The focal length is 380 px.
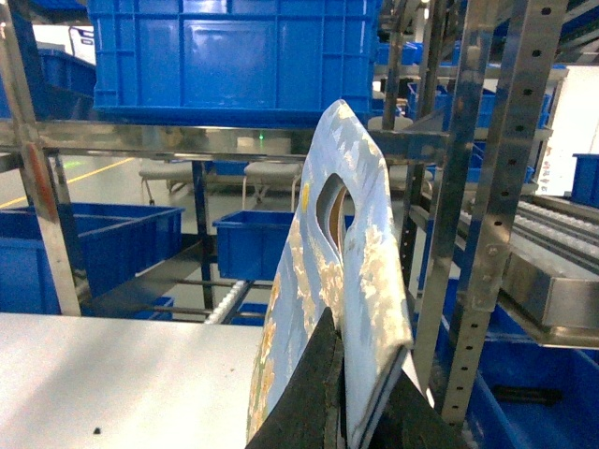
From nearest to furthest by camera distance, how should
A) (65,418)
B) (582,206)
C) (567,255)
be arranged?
(65,418), (567,255), (582,206)

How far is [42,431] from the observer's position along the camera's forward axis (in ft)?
1.550

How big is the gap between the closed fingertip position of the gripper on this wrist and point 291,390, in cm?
3.5

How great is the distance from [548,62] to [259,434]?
630 mm

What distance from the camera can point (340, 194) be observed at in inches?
4.97

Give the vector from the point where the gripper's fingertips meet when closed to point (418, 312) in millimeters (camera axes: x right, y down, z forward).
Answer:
(189, 120, 573)

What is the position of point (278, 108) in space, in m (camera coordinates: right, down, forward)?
(-0.041, -0.174, 0.523)

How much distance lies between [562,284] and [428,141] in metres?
0.273

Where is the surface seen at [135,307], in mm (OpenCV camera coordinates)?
(-428, 183, 927)

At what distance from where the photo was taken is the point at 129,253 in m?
1.050

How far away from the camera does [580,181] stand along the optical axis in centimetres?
121.8

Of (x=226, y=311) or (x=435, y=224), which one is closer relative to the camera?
(x=435, y=224)

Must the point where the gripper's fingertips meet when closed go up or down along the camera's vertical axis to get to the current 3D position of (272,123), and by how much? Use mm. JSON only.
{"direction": "up", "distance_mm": 186}

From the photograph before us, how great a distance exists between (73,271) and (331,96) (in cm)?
54.5

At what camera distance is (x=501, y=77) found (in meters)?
0.548

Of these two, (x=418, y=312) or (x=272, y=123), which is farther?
(x=418, y=312)

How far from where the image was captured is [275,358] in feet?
0.497

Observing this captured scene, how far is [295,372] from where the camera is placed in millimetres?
73

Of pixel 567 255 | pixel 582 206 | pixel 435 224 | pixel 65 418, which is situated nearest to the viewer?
pixel 65 418

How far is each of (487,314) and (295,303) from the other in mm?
642

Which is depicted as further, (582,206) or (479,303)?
(582,206)

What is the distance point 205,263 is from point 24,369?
2.854 feet

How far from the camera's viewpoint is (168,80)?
1.759ft

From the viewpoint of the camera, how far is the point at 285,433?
0.198ft

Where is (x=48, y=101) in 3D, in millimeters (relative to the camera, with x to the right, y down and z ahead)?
(-420, -214, 602)

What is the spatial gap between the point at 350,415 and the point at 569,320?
23.57 inches

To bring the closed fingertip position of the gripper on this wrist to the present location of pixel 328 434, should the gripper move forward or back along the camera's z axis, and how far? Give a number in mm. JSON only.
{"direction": "back", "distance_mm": 40}
